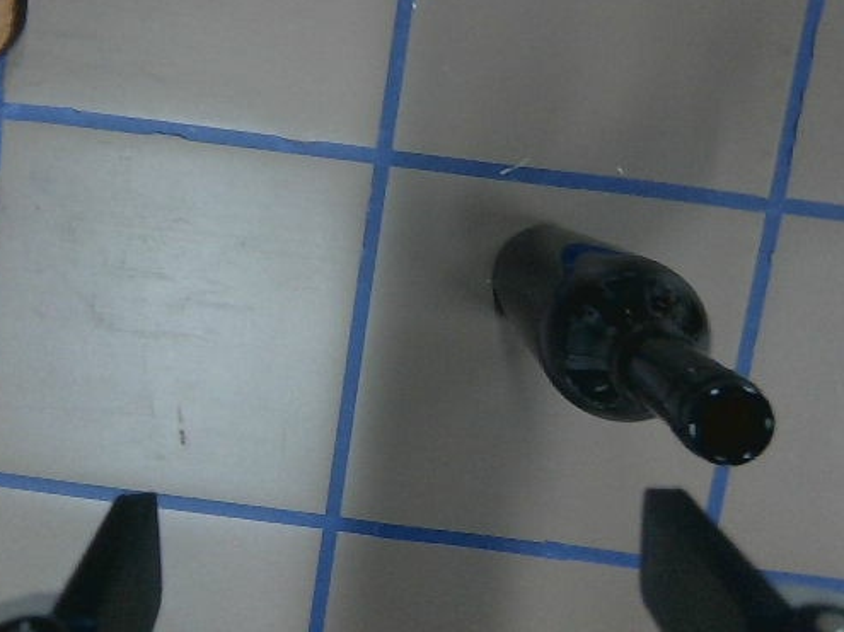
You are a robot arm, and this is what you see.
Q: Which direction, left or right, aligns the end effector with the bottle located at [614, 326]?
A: Right
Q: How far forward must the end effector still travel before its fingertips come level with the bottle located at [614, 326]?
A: 159 mm
